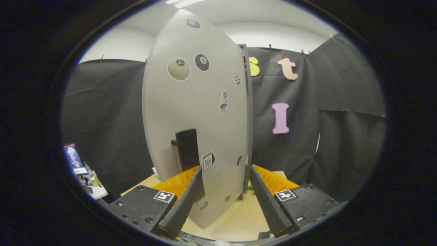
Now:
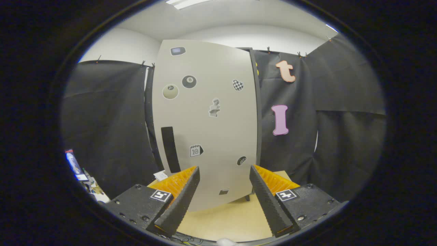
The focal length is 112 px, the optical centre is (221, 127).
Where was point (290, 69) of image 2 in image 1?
[292, 67]
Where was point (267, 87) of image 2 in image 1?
[268, 85]
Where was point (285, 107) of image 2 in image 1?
[286, 105]
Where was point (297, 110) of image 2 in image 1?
[298, 109]
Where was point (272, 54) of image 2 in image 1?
[274, 51]
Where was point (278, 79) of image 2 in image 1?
[279, 76]
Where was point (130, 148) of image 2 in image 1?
[131, 143]
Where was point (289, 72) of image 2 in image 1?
[291, 70]
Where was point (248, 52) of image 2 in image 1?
[241, 49]
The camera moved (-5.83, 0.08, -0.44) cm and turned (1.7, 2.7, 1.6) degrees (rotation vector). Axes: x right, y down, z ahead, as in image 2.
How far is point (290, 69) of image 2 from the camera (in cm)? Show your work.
Same point in image 1: (292, 67)
Lens distortion: too large to triangulate
Depth by eye ~ 83.0 cm
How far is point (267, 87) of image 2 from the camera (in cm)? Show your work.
Same point in image 1: (268, 85)
Lens distortion: too large to triangulate
Depth by eye ~ 91.8 cm
